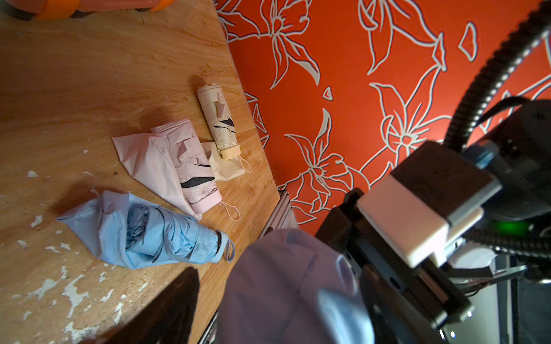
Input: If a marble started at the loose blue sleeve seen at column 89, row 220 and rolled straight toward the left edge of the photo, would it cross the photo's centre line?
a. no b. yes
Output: a. no
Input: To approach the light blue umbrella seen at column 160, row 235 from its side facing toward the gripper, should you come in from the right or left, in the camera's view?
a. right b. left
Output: a. right
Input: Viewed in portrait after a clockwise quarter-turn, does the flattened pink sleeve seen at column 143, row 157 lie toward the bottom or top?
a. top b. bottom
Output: a. top
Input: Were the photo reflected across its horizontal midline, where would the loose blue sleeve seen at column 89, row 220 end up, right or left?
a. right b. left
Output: b. left
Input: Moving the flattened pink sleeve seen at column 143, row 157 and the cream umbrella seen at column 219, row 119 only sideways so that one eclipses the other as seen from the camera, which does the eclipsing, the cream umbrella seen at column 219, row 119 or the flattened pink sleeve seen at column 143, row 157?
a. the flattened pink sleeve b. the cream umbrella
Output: a. the flattened pink sleeve
